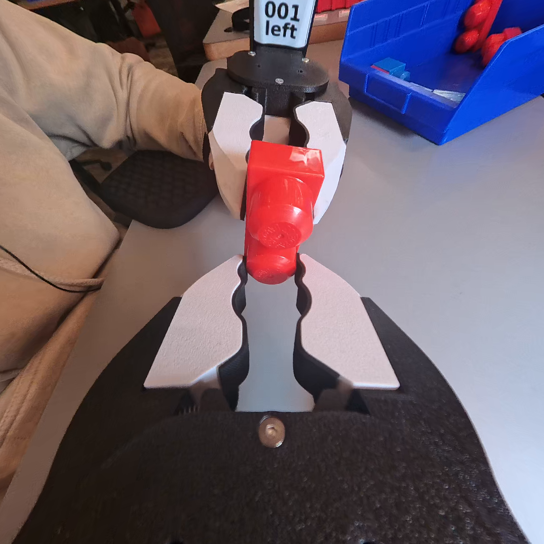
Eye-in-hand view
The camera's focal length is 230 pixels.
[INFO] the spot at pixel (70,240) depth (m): 0.240
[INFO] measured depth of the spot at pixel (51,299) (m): 0.218
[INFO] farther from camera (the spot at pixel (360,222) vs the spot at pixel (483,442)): spot at pixel (360,222)
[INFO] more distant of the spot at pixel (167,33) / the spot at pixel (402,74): spot at pixel (167,33)
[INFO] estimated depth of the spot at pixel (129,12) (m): 3.080
